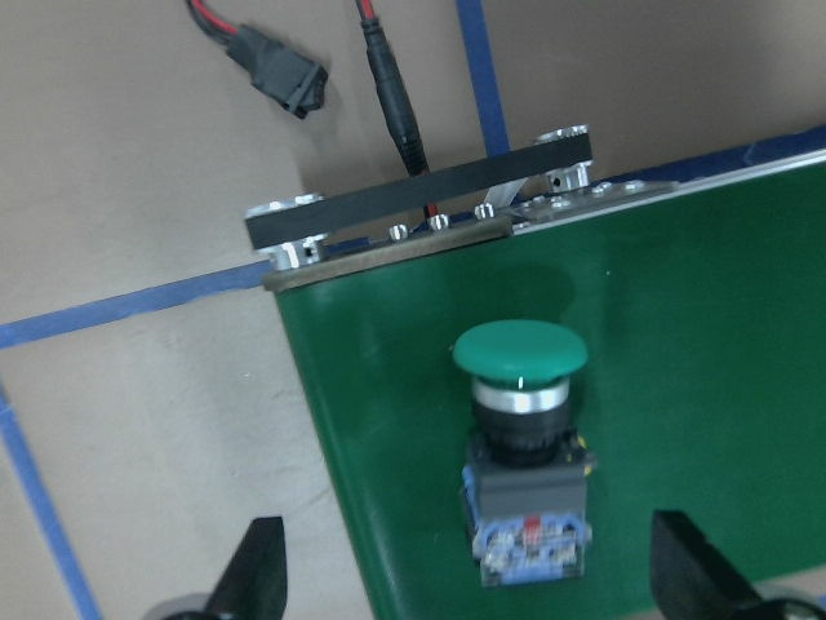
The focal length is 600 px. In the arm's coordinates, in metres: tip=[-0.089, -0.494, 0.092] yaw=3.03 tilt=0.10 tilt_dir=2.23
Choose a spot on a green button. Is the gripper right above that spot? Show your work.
Green button: pixel (509, 351)
Going straight down, the gripper lands at: (444, 458)
Offset right in the picture ≈ 0.019 m
Offset up in the picture ≈ 0.040 m
Picture right, in the arm's axes = (cos(yaw), sin(yaw)) = (cos(3.03), sin(3.03)) = (-0.994, 0.111)
Picture up, in the arm's axes = (-sin(yaw), cos(yaw)) = (-0.111, -0.994)
Move = offset right * picture right + offset up * picture up = 0.019 * (-0.994, 0.111) + 0.040 * (-0.111, -0.994) = (-0.023, -0.038) m
New position = tip + move = (-0.089, -0.494) + (-0.023, -0.038) = (-0.112, -0.532) m
Distance to move = sqrt((-0.023)^2 + (-0.038)^2) = 0.044 m
Lined up (within 0.02 m)? 0.044 >= 0.02, so no
